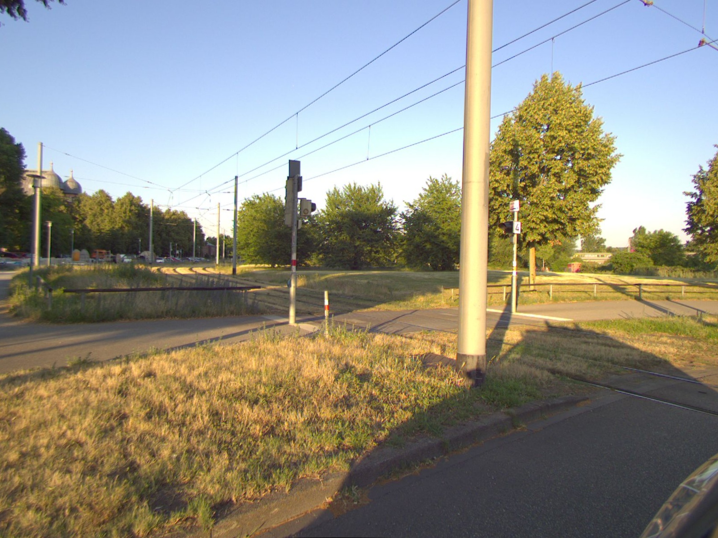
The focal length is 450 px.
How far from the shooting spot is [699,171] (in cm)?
2545

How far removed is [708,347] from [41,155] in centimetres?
4022

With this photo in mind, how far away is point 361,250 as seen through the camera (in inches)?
1924

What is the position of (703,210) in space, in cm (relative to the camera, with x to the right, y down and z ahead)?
(1800, -298, 2421)

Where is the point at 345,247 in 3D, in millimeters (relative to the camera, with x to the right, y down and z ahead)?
(-1546, -2315, 48826)

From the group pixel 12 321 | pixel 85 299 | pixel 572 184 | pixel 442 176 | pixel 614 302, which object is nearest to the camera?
pixel 12 321

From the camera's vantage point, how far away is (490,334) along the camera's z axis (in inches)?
394

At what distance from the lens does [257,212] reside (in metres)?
49.4

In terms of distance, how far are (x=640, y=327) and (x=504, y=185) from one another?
9.61 m

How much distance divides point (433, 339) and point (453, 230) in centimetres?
3718

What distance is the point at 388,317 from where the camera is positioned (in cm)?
1267

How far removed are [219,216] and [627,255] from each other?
63.9m

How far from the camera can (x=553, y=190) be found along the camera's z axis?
18691mm

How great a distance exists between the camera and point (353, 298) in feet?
60.9

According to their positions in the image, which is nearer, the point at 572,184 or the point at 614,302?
the point at 614,302

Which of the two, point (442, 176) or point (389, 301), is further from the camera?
point (442, 176)

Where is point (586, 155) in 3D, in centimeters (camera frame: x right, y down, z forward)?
(989, -476, 1985)

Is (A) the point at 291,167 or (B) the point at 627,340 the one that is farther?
(A) the point at 291,167

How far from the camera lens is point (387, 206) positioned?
47678 millimetres

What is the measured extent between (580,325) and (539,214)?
8.66 meters

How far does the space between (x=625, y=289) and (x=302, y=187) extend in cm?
1997

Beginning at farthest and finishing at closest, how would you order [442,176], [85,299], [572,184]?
1. [442,176]
2. [572,184]
3. [85,299]

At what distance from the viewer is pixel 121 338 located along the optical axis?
786cm
